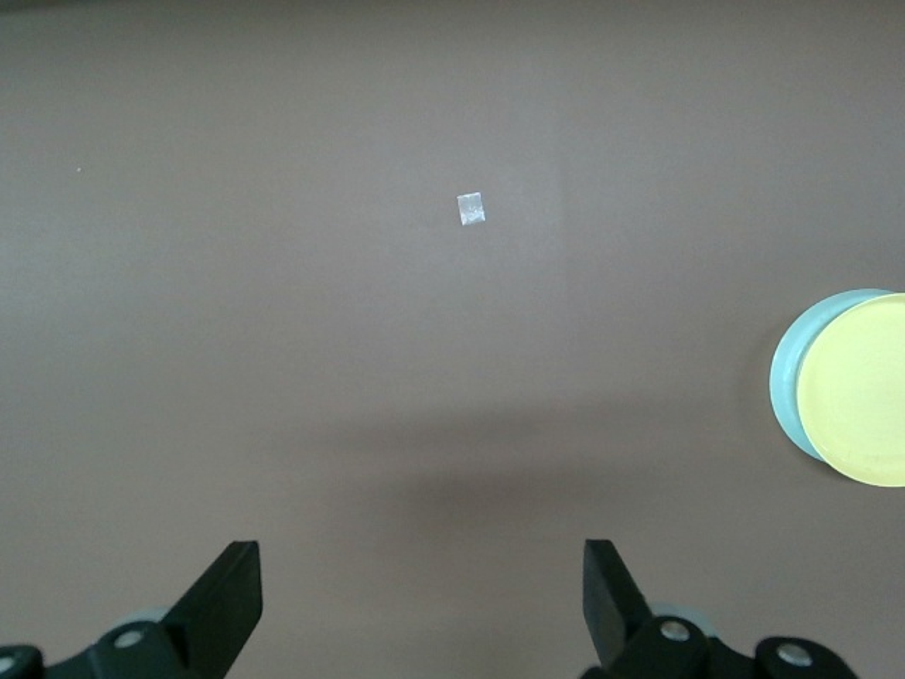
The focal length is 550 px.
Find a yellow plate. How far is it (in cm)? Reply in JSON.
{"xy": [864, 412], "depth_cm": 49.6}
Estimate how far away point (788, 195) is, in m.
0.531
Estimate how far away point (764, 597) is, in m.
0.577
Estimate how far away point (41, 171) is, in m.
0.578
